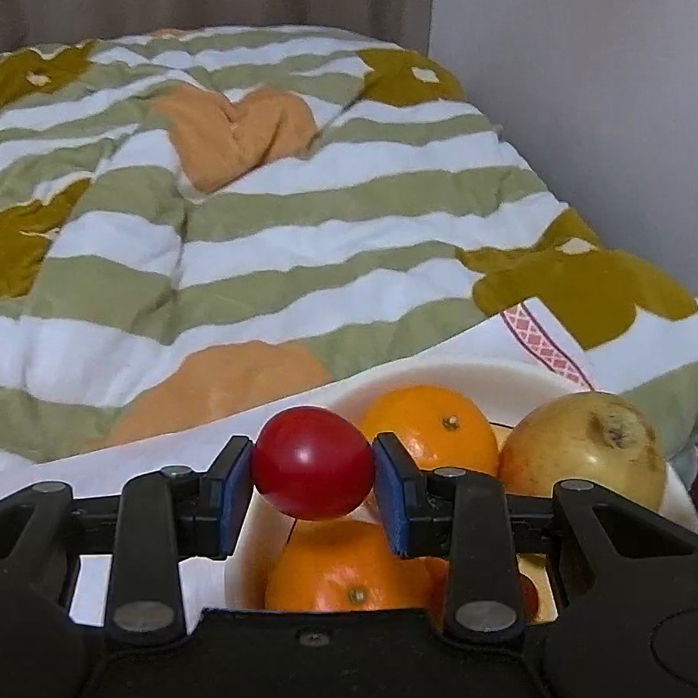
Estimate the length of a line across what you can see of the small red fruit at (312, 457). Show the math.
Actual size ≈ 2.9 cm
Opposite edges: (312, 406), (312, 520)
Size in pixels = 520 - 406 = 114 px
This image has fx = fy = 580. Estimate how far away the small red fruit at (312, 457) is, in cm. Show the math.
Depth = focal length × actual size / size in pixels = 580 × 2.9 / 114 = 14.8 cm
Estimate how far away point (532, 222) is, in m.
0.657
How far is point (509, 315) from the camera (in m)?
0.335
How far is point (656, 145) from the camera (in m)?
0.697
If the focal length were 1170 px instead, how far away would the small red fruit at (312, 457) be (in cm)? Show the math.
Depth = focal length × actual size / size in pixels = 1170 × 2.9 / 114 = 29.8 cm
